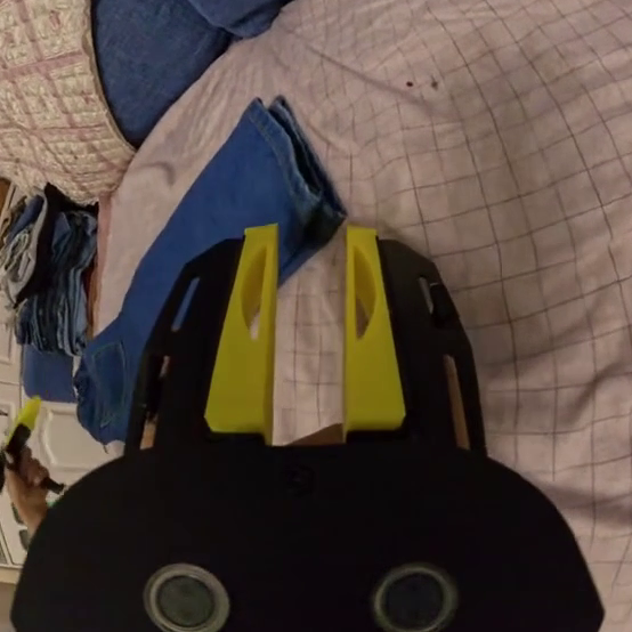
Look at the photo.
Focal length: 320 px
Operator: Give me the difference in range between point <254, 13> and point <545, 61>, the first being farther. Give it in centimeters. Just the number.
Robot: 22.4
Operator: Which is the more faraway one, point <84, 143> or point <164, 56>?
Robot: point <84, 143>
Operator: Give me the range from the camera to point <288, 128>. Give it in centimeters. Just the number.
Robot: 31.7
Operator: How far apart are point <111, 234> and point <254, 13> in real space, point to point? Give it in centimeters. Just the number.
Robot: 84.4
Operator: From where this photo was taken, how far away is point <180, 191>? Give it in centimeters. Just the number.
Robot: 52.3
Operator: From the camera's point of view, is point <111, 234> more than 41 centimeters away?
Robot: yes
